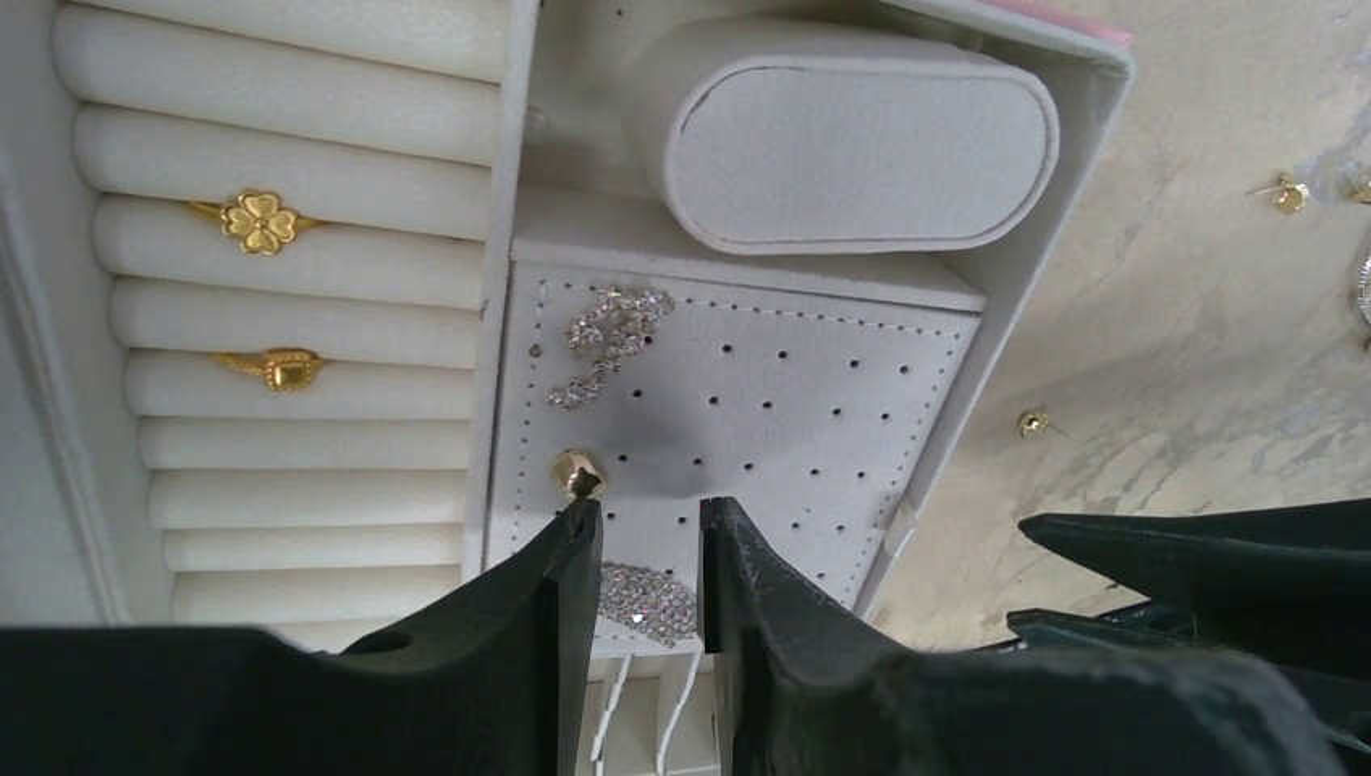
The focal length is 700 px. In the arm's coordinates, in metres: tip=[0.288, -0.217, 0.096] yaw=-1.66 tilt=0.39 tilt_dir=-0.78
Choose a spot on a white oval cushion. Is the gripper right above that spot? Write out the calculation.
White oval cushion: pixel (830, 138)
Going straight down, the gripper lands at: (652, 490)
Offset right in the image ~ 0.028 m
Offset up in the image ~ 0.077 m
Image right, in the arm's axes = (cos(yaw), sin(yaw)) = (cos(-1.66), sin(-1.66)) = (-0.089, -0.996)
Image up, in the arm's axes = (-sin(yaw), cos(yaw)) = (0.996, -0.089)
Move = offset right * image right + offset up * image up = 0.028 * (-0.089, -0.996) + 0.077 * (0.996, -0.089) = (0.074, -0.035) m
New position = tip + move = (0.288, -0.217) + (0.074, -0.035) = (0.362, -0.252) m
Length of the move = sqrt(0.074**2 + (-0.035)**2) = 0.082 m
Lined up (within 0.02 m)? 0.082 >= 0.02, so no
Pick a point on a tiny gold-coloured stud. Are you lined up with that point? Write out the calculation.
Tiny gold-coloured stud: pixel (1292, 193)
Going straight down, the gripper lands at: (652, 490)
Offset right in the image ~ 0.254 m
Offset up in the image ~ 0.036 m
Image right, in the arm's axes = (cos(yaw), sin(yaw)) = (cos(-1.66), sin(-1.66)) = (-0.089, -0.996)
Image up, in the arm's axes = (-sin(yaw), cos(yaw)) = (0.996, -0.089)
Move = offset right * image right + offset up * image up = 0.254 * (-0.089, -0.996) + 0.036 * (0.996, -0.089) = (0.013, -0.256) m
New position = tip + move = (0.288, -0.217) + (0.013, -0.256) = (0.301, -0.473) m
Length of the move = sqrt(0.013**2 + (-0.256)**2) = 0.256 m
Lined up (within 0.02 m)? 0.256 >= 0.02, so no
